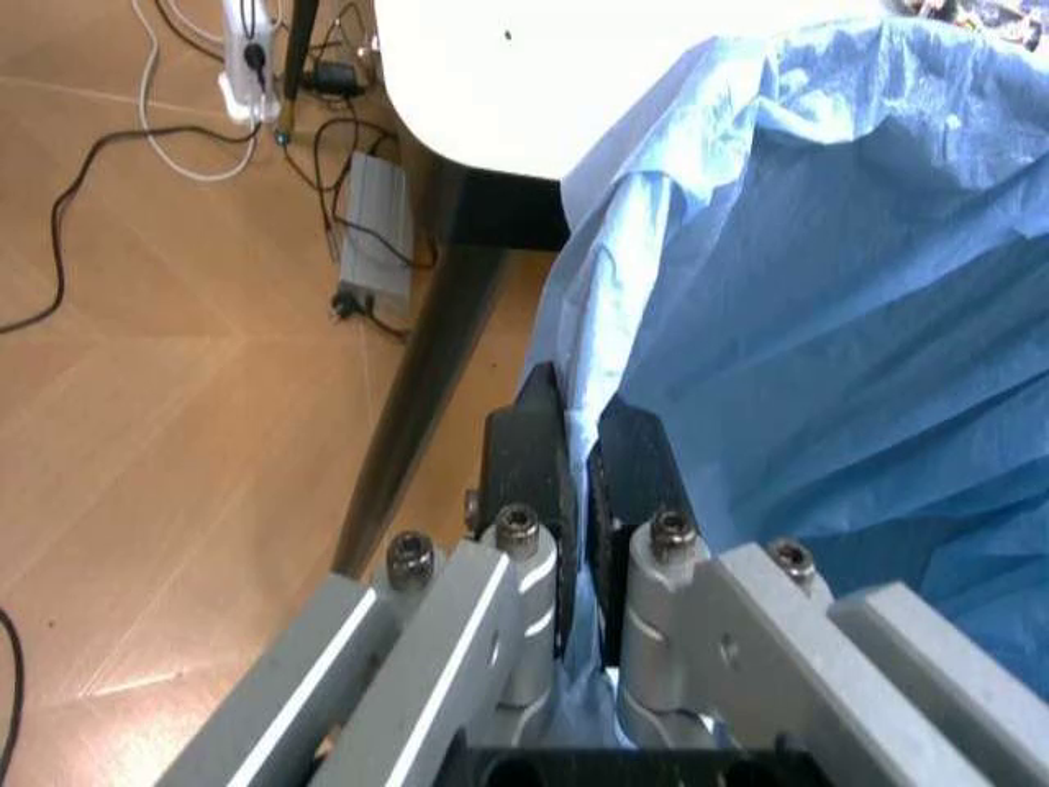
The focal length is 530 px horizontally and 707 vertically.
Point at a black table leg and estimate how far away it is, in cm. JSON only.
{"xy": [464, 286], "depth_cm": 34.6}
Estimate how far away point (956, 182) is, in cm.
16.2
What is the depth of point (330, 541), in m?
0.861
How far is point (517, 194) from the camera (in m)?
0.214
